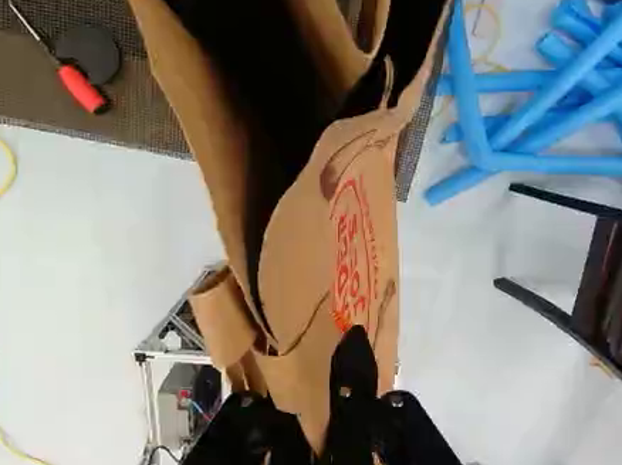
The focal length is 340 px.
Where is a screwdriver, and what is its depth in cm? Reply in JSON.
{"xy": [71, 75], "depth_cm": 43.0}
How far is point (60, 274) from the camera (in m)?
1.221
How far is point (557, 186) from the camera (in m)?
1.186
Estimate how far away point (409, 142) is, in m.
0.500
